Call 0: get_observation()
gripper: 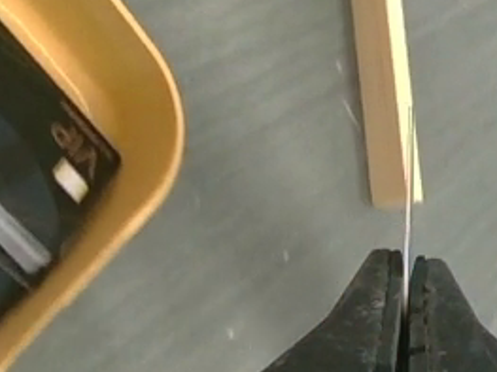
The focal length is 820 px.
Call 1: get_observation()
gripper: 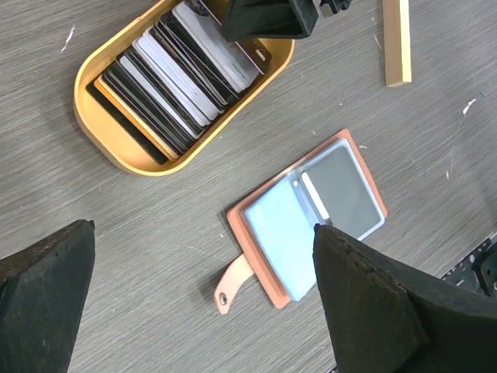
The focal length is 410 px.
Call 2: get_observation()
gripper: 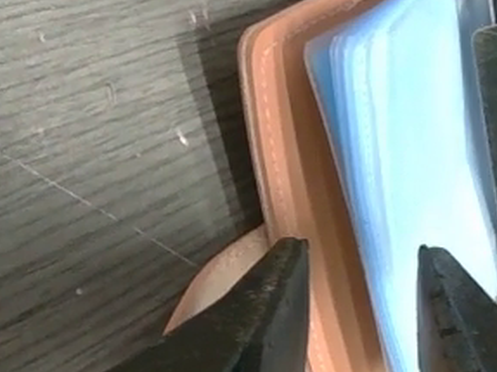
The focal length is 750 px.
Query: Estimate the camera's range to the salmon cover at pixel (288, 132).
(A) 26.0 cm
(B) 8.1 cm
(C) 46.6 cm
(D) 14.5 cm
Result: D
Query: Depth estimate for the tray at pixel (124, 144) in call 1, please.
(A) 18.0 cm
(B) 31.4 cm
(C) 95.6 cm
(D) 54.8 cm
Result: B
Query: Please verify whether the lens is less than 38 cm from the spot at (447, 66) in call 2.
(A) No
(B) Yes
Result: B
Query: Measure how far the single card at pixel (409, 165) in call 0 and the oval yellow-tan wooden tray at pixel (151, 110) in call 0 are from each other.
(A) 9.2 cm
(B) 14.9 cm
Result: B
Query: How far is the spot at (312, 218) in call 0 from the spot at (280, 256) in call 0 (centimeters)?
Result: 2.7 cm
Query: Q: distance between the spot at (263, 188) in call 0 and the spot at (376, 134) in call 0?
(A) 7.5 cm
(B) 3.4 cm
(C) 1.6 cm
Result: A
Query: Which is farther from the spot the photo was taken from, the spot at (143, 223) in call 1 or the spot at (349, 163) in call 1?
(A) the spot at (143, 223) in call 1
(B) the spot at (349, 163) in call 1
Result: B
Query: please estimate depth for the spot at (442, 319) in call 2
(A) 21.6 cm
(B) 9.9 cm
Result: B
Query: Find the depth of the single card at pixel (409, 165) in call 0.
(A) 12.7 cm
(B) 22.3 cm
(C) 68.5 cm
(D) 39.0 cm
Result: D
